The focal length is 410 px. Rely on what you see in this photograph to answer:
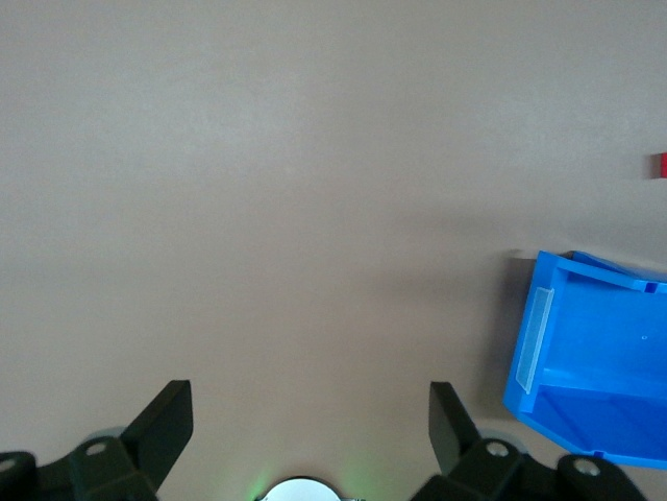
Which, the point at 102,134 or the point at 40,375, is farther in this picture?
the point at 40,375

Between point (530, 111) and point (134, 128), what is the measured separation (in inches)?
21.73

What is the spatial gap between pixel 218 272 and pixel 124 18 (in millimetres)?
371

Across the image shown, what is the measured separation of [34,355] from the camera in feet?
2.15

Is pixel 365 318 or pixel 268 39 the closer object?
pixel 268 39

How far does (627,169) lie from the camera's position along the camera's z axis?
0.55 m

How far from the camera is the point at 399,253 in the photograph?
59.2cm

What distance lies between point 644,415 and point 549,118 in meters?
0.45

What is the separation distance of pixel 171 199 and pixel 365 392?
1.373 ft

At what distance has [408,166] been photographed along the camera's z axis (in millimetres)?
566

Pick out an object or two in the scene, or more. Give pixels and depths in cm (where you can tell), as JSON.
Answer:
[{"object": "red cube", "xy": [665, 165]}, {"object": "bin", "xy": [584, 354], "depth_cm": 61.2}]

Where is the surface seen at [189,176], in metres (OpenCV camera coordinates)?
(-0.213, -0.113, 0.582)

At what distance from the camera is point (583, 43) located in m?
0.53

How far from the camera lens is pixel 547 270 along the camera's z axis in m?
0.54

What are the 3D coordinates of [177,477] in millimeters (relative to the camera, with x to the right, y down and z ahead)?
(-275, 385, 694)

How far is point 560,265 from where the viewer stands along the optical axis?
516 mm

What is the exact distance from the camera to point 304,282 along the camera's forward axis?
23.92 inches
